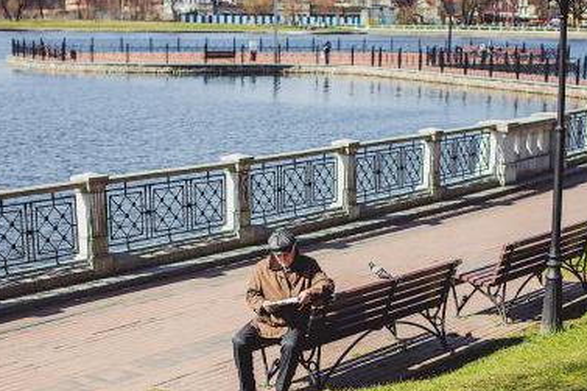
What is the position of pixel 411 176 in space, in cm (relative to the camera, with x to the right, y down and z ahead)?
(232, -37, 1884)

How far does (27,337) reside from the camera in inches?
440

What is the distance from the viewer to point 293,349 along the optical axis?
8680mm

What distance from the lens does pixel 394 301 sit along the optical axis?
9.47 m

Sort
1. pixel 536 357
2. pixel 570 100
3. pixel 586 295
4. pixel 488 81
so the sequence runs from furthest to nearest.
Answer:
pixel 488 81
pixel 570 100
pixel 586 295
pixel 536 357

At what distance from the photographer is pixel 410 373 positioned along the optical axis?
9232 mm

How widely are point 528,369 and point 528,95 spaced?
46968 millimetres

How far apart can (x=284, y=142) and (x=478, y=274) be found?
28.3 m

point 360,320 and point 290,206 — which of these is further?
point 290,206

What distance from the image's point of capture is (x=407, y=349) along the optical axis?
996 cm

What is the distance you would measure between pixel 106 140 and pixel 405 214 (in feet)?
81.3

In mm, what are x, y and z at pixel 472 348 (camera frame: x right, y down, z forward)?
(1872, 1594, 9931)

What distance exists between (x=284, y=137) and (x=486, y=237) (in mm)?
24930

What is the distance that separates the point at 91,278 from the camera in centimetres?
1317

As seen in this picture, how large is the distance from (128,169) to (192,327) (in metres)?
22.4

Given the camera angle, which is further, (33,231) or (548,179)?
(548,179)

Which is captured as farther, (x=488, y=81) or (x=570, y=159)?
(x=488, y=81)

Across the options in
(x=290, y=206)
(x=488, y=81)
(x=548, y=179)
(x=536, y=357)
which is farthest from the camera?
(x=488, y=81)

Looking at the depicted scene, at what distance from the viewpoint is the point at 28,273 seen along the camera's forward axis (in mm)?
12841

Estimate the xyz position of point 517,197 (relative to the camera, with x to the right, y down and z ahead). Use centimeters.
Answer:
(471, 3, 2007)

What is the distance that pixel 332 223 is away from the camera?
16.7 metres

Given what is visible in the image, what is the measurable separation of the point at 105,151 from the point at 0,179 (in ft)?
20.3

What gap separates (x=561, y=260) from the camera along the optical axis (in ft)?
35.6
